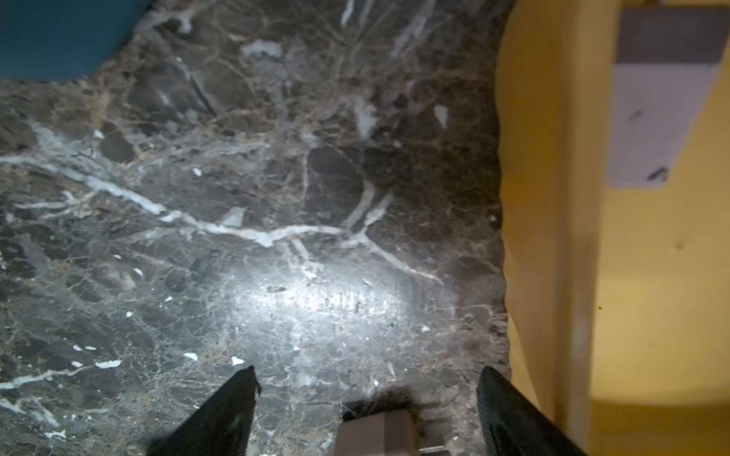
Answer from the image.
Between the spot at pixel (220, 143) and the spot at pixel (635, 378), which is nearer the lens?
The spot at pixel (220, 143)
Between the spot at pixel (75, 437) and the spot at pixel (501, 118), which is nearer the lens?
The spot at pixel (501, 118)
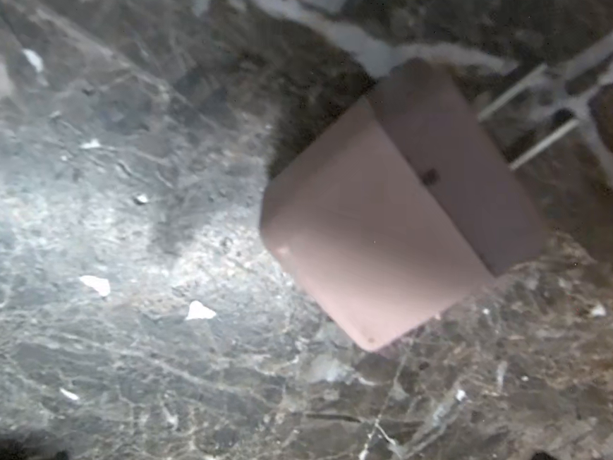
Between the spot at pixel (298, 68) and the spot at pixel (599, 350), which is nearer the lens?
The spot at pixel (298, 68)
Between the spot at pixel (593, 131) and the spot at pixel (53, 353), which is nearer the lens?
The spot at pixel (593, 131)
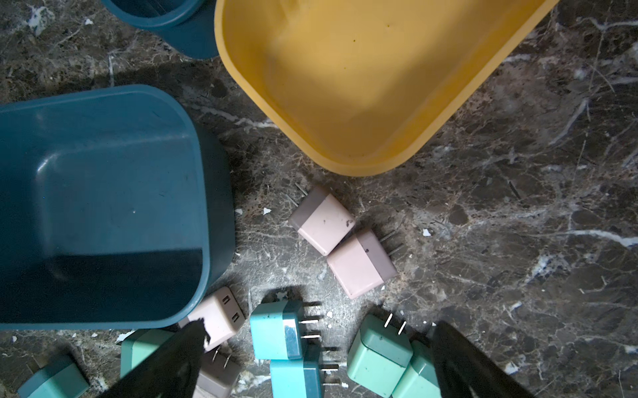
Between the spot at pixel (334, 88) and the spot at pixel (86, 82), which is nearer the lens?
The spot at pixel (334, 88)
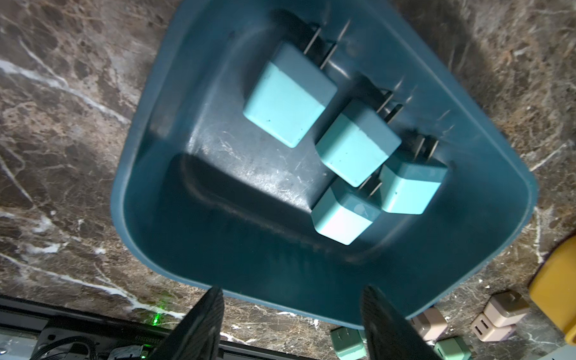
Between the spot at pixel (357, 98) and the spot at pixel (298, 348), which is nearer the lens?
The spot at pixel (357, 98)
